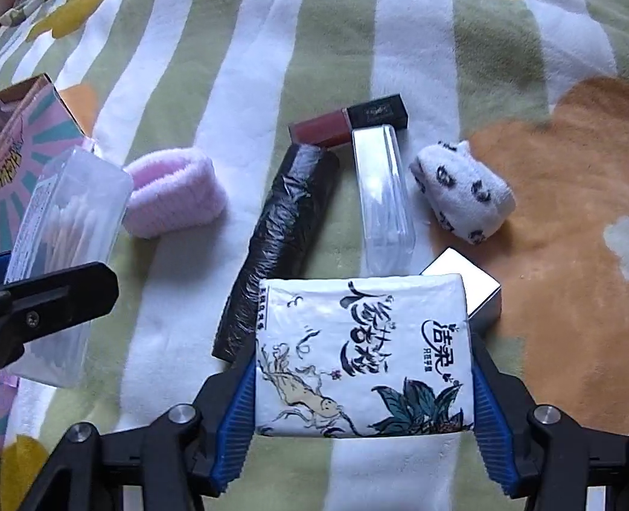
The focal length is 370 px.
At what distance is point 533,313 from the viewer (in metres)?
0.181

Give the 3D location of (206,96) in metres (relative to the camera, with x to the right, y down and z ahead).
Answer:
(-0.099, -0.139, 0.296)

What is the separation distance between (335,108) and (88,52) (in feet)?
1.218

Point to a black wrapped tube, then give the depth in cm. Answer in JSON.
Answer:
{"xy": [282, 239], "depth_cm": 22.3}

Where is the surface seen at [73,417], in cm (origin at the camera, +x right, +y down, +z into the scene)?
(-17.9, 11.6, 20.9)

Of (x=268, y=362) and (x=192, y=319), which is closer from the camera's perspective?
(x=268, y=362)

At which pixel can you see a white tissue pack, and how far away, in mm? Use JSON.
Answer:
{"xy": [364, 353], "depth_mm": 98}

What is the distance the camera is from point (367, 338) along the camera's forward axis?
100mm

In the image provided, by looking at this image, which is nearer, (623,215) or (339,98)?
(623,215)

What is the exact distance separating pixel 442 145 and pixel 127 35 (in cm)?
40.6

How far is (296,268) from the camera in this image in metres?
0.221

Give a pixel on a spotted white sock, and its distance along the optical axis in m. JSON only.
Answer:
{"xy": [460, 192], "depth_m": 0.197}

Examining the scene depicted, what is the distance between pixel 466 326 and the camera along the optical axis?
9.8 centimetres

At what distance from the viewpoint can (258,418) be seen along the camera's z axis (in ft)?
0.314

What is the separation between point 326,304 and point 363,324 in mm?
12

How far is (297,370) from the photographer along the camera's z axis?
3.88 inches

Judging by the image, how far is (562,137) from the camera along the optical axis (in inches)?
8.46

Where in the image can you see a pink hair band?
(174, 192)

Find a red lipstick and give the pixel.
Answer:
[349,122]

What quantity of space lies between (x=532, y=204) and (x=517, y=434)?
19.1cm

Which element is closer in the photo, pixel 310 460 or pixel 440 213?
pixel 310 460

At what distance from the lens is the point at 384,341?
99mm

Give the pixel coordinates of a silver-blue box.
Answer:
[473,285]
